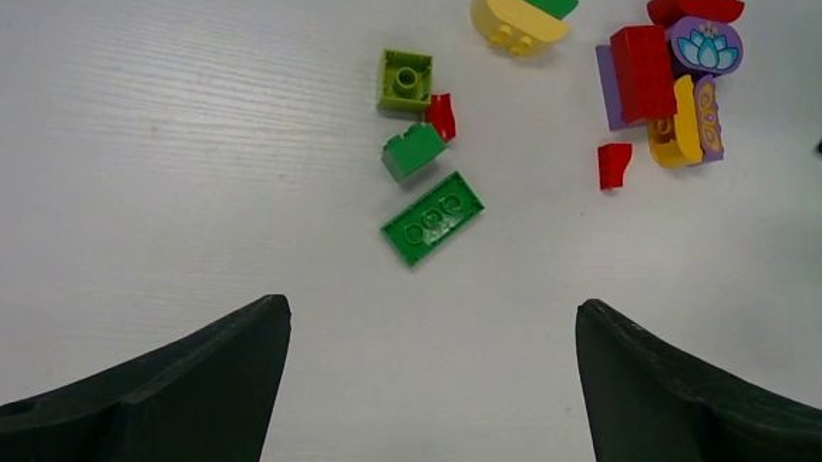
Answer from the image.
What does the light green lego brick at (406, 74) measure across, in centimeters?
Best guess: 3.1 cm.
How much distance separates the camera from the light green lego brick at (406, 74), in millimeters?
Close to 350 mm.
